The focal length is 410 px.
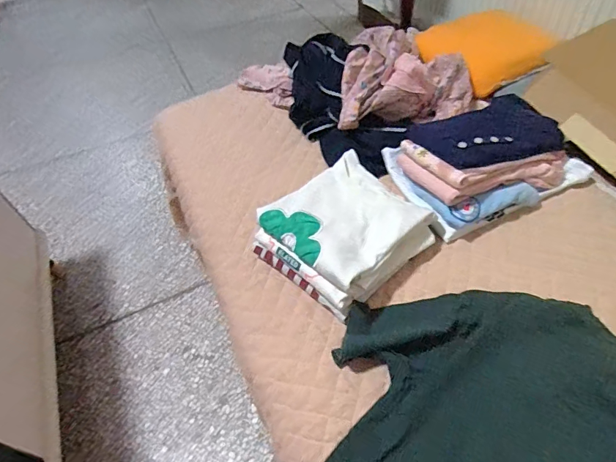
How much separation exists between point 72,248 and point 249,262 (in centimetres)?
88.1

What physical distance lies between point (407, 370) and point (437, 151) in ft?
1.203

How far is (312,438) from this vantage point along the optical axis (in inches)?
21.11

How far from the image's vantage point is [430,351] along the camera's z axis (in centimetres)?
54.1

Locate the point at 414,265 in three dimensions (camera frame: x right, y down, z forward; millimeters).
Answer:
(174, 56, 657)

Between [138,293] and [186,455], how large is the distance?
478mm

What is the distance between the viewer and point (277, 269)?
2.239ft

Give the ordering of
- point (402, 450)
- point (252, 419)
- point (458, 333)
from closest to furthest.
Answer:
point (402, 450)
point (458, 333)
point (252, 419)

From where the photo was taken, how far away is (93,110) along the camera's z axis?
1.960 m

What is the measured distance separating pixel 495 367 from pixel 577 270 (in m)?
0.228

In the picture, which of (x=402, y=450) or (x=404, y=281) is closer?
(x=402, y=450)

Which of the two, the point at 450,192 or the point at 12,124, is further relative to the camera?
the point at 12,124

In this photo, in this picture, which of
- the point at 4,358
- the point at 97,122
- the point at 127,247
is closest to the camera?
the point at 4,358

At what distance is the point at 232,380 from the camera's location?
1016 millimetres

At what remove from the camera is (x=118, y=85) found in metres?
2.172

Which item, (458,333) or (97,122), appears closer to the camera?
(458,333)

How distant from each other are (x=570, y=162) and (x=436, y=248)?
334mm

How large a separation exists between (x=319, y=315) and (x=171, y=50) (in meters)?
2.328

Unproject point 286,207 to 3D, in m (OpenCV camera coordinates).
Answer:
(-0.032, -0.037, 0.643)

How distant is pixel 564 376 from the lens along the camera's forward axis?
0.520 meters

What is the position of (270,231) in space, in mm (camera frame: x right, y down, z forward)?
(-54, 1, 631)

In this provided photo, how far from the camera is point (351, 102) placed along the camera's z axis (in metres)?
0.808

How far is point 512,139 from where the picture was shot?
0.688m
